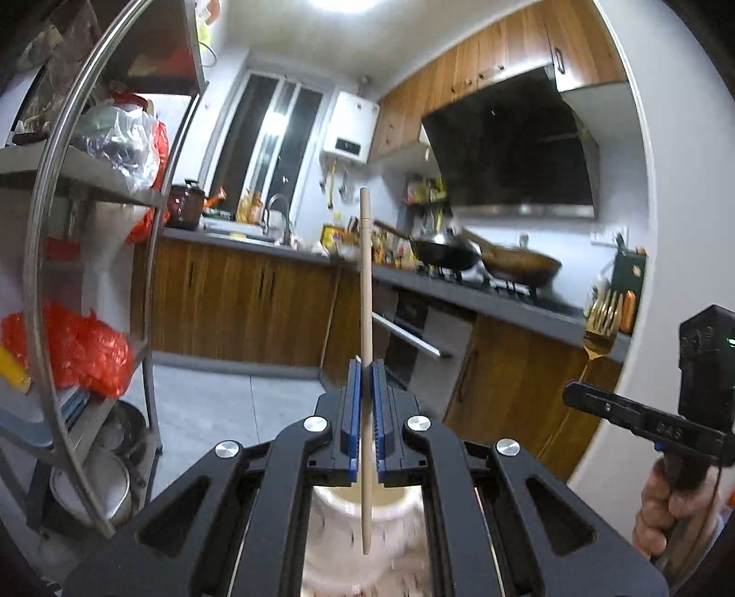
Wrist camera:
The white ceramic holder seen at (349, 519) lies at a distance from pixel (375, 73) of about 260.1 centimeters.
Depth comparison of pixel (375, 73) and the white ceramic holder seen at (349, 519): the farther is pixel (375, 73).
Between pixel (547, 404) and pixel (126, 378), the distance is 90.0 centimeters.
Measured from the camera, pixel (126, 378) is 44.1 centimeters away.
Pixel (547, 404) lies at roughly 46.3 centimeters from the camera.
